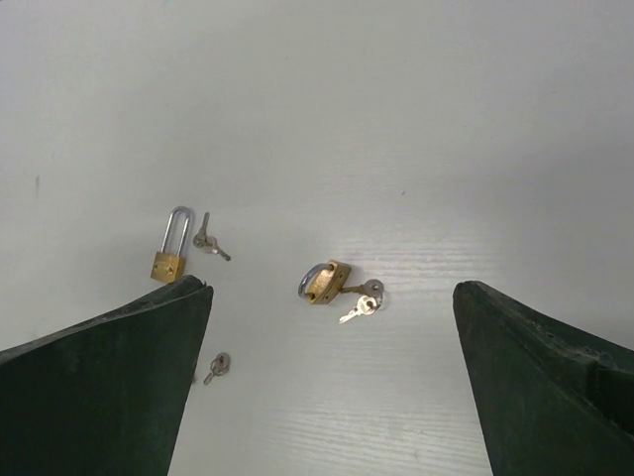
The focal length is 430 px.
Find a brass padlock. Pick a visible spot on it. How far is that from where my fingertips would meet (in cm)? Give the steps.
Where the fingertips would meet: pixel (329, 288), depth ≈ 14.9 cm
Brass padlock: pixel (326, 277), depth ≈ 32.9 cm
Ahead = object depth - fingertip depth = 32.9 - 14.9 = 18.0 cm
Right of the fingertips ≈ -0.5 cm
Down from the fingertips ≈ 1.3 cm
Distance = √(ahead² + right² + down²) = √(18.0² + (-0.5)² + 1.3²) = 18.1 cm
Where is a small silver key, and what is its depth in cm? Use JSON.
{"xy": [221, 361], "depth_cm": 37.9}
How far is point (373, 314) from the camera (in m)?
0.339
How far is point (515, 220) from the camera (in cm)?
31.2
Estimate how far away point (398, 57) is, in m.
0.364
